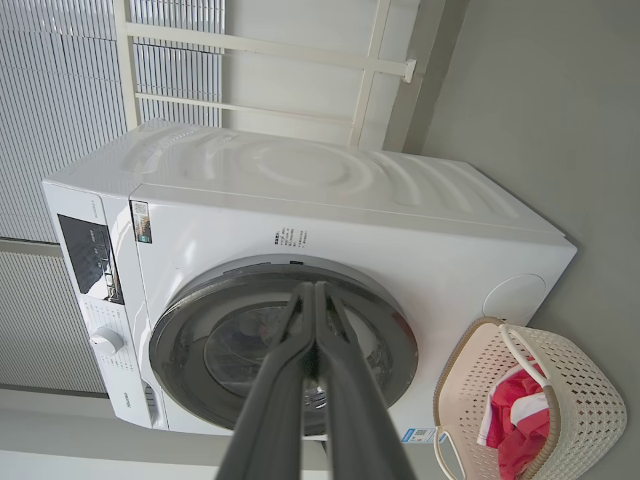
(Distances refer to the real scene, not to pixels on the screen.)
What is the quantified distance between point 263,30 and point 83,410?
2241 millimetres

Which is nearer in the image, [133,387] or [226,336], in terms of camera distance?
[226,336]

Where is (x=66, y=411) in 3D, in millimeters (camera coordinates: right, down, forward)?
(-1505, 1016, 1815)

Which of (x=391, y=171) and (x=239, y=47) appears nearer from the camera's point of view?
(x=391, y=171)

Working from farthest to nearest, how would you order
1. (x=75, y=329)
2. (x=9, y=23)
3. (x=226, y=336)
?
(x=75, y=329) > (x=9, y=23) > (x=226, y=336)

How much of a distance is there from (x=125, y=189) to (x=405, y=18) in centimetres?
108.1

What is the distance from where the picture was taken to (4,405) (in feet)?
5.829

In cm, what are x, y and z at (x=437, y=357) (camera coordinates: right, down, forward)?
(20.9, 21.4, 60.5)

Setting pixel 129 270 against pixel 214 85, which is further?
pixel 214 85

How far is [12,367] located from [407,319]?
2347 millimetres

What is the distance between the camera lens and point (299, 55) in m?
1.048

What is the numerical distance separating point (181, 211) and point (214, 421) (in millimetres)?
440

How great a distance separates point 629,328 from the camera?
42.7cm

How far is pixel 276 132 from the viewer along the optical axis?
118.2 centimetres

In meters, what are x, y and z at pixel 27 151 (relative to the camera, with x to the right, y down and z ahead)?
(-1.128, -0.341, 1.170)

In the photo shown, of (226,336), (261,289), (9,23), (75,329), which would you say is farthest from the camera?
(75,329)

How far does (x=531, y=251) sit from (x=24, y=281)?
1.984 m

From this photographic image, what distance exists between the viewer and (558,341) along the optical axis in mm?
475

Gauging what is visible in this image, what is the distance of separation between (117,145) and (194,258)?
0.288 meters

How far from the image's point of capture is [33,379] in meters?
1.798

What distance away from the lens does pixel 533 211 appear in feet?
1.894

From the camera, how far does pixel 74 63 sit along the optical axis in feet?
3.417

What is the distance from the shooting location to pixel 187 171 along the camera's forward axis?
0.508 m
